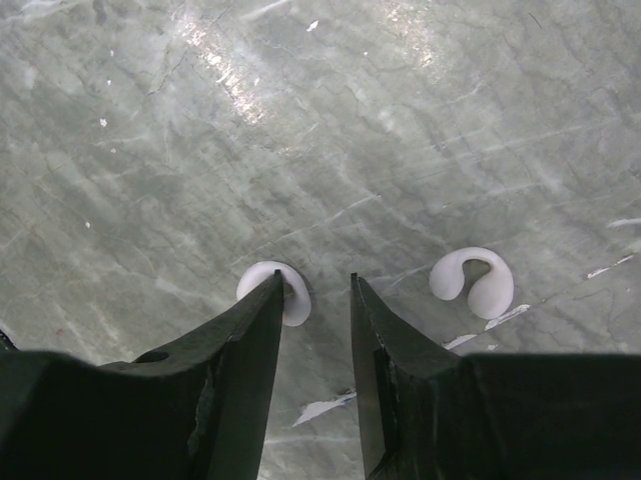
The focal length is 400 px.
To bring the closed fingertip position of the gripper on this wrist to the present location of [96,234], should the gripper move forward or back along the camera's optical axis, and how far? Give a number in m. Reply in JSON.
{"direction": "forward", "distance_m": 0.019}

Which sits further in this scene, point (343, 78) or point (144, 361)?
point (343, 78)

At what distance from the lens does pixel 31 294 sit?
18.3cm

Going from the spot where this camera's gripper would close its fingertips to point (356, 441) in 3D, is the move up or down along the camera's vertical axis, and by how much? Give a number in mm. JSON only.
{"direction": "down", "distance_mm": 71}

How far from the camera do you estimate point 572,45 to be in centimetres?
12.0

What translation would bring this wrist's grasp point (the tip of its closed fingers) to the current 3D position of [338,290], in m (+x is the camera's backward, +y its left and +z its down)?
(-0.006, -0.009, 0.002)

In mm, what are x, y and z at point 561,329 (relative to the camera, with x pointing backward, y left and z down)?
(-144, -86, 34)

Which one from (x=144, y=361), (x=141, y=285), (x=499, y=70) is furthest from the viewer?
(x=141, y=285)

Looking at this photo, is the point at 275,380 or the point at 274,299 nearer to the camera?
the point at 274,299

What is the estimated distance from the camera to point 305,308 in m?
0.158

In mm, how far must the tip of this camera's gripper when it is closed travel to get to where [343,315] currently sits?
19

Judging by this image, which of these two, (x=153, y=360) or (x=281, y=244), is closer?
(x=153, y=360)

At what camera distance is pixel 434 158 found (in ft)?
0.445

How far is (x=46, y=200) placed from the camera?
0.168m

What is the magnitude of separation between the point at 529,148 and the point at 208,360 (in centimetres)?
11.8

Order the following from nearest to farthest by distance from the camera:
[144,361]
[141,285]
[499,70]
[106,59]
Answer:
[144,361], [499,70], [106,59], [141,285]

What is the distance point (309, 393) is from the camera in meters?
0.170

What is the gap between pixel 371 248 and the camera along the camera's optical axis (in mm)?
148

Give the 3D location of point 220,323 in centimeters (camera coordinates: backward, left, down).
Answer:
(-9.8, 2.7, 2.1)

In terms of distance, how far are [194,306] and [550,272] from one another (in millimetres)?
140

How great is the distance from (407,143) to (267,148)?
0.050 m

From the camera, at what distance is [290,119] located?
0.461ft

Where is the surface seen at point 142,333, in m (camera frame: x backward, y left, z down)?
(-0.178, 0.084, 0.043)

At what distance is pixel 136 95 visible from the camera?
14.8 centimetres

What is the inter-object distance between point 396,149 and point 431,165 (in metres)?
0.013

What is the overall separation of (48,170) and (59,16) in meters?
0.060

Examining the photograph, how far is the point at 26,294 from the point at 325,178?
154 millimetres
